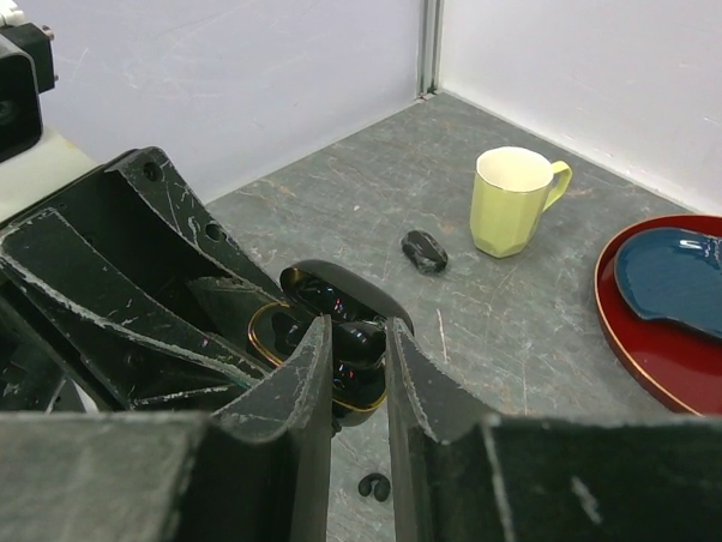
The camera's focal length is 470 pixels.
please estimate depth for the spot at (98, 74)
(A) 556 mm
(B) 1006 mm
A

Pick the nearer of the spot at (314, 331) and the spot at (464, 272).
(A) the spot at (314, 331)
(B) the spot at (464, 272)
A

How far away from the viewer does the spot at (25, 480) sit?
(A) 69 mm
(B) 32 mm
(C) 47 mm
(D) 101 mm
B

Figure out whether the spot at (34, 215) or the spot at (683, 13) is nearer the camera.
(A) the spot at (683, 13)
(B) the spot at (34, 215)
B

